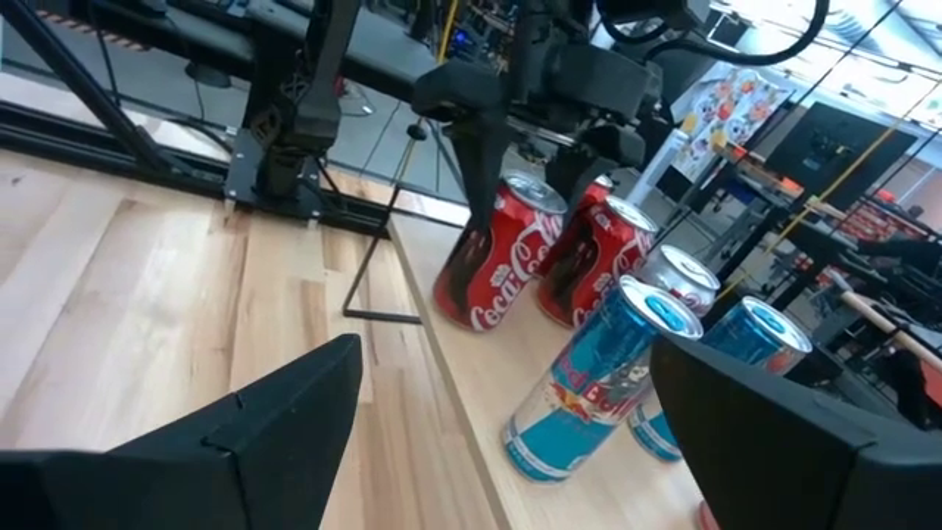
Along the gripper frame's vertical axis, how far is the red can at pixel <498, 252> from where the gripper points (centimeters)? You'd move 5.6 cm down.
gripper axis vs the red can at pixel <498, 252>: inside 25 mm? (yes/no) No
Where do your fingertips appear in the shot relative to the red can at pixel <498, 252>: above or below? The fingertips appear below the red can at pixel <498, 252> in the shot.
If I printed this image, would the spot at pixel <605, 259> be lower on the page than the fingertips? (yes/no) No.
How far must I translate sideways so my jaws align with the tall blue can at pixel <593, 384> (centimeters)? 5.9 cm right.
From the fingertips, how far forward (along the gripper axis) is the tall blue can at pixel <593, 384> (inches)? I'd say 5.0 in.
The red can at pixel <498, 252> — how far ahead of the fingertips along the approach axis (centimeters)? Roughly 23.4 cm.
